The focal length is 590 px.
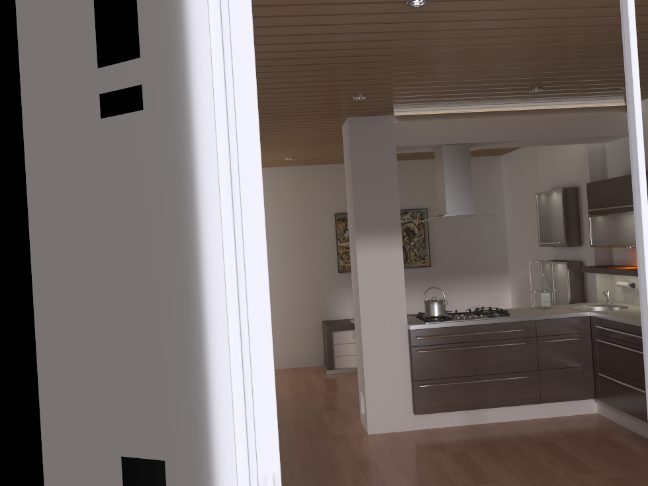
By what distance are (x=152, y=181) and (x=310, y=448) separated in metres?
3.76

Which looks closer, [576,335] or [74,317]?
[74,317]

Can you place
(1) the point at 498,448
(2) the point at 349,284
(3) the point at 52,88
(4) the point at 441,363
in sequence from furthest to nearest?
(2) the point at 349,284, (4) the point at 441,363, (1) the point at 498,448, (3) the point at 52,88

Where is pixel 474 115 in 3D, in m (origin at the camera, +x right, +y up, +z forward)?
(1.31, 1.11, 5.12)

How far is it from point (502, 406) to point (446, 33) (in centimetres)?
328

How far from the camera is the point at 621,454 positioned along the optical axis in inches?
166

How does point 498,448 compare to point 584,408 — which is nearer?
point 498,448

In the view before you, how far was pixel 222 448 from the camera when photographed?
147 centimetres

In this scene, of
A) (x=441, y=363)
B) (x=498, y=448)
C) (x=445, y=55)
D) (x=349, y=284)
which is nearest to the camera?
(x=445, y=55)

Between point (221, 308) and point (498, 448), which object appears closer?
point (221, 308)

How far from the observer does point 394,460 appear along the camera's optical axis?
4.37m

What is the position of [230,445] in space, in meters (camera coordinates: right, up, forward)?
(-0.24, -0.51, 1.47)

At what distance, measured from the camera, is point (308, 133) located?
18.4 feet

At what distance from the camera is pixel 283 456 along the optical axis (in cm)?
459

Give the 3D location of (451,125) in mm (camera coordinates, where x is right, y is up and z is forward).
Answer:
(1104, 1016, 5072)

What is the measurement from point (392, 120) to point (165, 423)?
3.99 m

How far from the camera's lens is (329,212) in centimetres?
792

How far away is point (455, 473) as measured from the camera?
406 centimetres

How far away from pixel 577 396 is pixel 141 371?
4.59m

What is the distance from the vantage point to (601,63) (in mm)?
3844

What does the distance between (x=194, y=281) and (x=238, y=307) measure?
129 mm

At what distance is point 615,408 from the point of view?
490 centimetres

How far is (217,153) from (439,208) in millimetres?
4083
